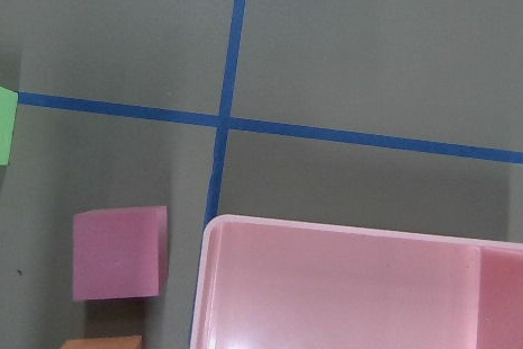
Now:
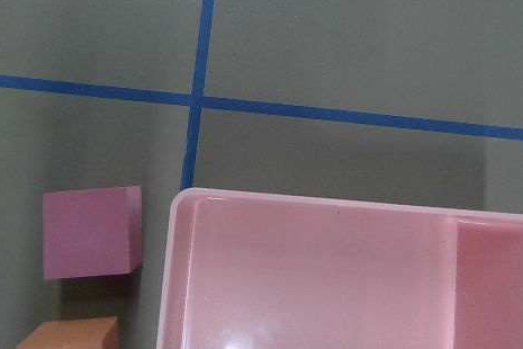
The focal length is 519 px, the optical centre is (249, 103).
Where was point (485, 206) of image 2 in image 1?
[509, 233]
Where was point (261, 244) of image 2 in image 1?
[285, 267]
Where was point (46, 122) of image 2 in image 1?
[74, 140]
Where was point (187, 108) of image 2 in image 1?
[214, 129]
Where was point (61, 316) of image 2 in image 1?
[85, 335]
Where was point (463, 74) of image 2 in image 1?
[489, 100]
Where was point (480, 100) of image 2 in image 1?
[505, 126]
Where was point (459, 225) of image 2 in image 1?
[483, 252]
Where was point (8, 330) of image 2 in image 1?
[32, 348]
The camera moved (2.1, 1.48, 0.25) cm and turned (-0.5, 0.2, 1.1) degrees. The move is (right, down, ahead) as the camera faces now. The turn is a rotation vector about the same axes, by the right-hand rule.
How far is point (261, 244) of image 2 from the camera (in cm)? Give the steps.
In image 1: (285, 267)
Lens distortion: small
Corrected for the turn = (285, 267) rotated by (0.5, -0.2, -1.1) degrees = (286, 261)
Shift in x = 286 − 261 = 25 px
Pixels from centre = 286 − 249 = 37 px
Depth = (focal length × move right − pixels from centre × move ahead) / shift = (519 × 2.1 − 37 × 0.25) / 25 = (1089.9 − 9.25) / 25 = 1080.65 / 25 = 43.2 cm
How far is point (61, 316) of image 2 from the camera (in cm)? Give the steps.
In image 1: (85, 335)
Lens distortion: small
Corrected for the turn = (85, 335) rotated by (0.5, -0.2, -1.1) degrees = (88, 333)
Shift in x = 88 − 61 = 27 px
Pixels from centre = 88 − 249 = -161 px
Depth = (focal length × move right − pixels from centre × move ahead) / shift = (519 × 2.1 − (-161) × 0.25) / 27 = (1089.9 − (-40.25)) / 27 = 1130.15 / 27 = 41.9 cm
